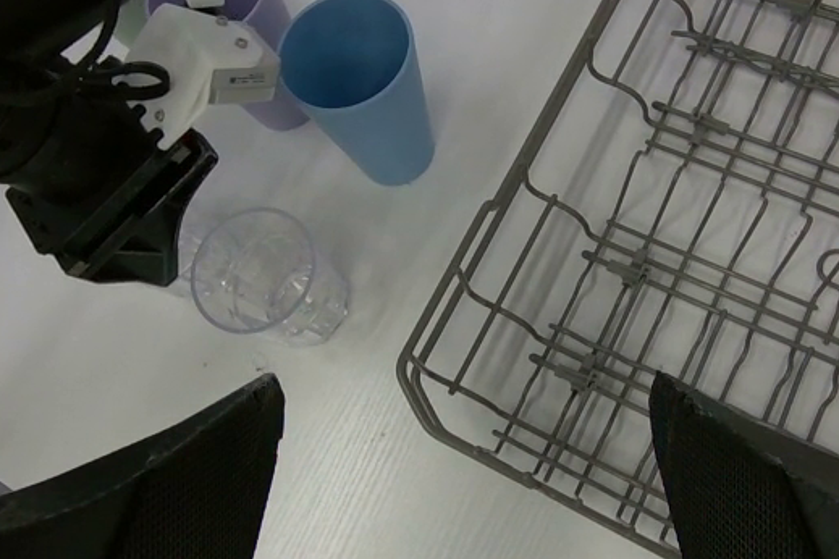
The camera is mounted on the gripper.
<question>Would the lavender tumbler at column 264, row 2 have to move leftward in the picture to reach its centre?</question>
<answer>no</answer>
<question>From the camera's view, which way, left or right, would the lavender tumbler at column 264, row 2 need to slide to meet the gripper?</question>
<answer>right</answer>
